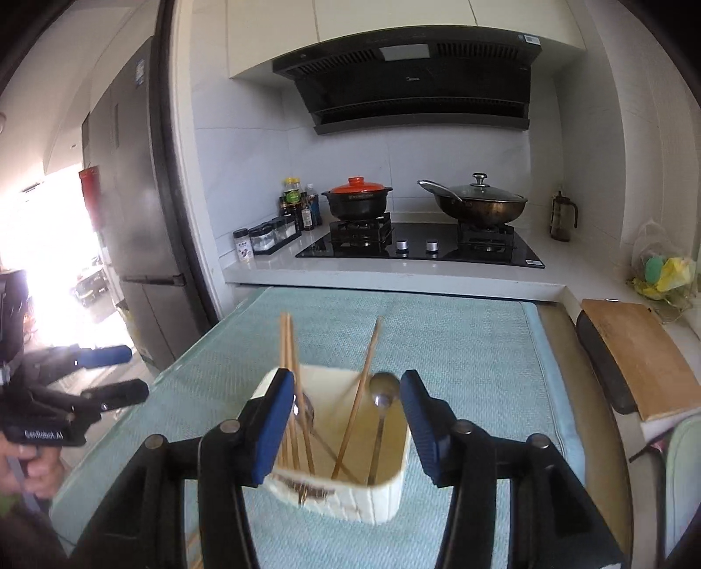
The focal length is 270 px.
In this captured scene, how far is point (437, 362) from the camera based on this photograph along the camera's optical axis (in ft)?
1.45

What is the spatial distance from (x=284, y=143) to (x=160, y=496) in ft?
4.41

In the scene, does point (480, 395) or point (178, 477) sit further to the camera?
point (480, 395)

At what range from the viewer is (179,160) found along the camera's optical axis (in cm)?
64.2

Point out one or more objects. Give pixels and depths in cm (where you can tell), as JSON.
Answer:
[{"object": "cutting board", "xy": [635, 355]}, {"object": "black hob", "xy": [420, 247], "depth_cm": 80.1}]

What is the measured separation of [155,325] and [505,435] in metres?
1.54

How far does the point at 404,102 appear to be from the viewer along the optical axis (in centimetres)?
83.8

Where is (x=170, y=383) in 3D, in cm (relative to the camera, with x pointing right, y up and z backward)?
(-37.0, -19.8, -43.4)

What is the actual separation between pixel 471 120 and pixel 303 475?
44.70 inches

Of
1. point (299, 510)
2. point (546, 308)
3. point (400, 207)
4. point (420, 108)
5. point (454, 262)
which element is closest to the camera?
point (299, 510)

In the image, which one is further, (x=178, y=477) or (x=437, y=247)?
(x=437, y=247)

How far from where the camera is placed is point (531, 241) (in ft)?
2.65

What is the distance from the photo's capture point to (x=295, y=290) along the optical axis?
761mm

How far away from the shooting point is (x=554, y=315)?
50.1cm

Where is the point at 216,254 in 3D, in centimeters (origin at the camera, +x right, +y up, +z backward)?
(-44.8, 10.7, -82.5)

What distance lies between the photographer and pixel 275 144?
1.08 m

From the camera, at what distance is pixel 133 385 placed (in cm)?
12.7

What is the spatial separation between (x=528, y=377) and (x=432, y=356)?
183mm
